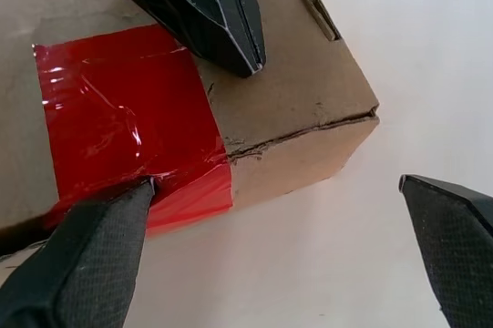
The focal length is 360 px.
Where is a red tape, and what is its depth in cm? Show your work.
Position in the image: (128, 117)
Edges: (49, 137), (216, 125)
Apparent span = sqrt((216 - 49)**2 + (137 - 125)**2) = 167 px
Real span ~ 4.7 cm
Distance from the camera = focal length * real span / apparent span = 360 * 4.7 / 167 = 10.1 cm
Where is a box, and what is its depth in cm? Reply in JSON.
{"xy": [292, 121], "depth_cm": 10.5}
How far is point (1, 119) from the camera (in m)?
0.101
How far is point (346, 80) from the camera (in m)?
0.112
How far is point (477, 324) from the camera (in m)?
0.069
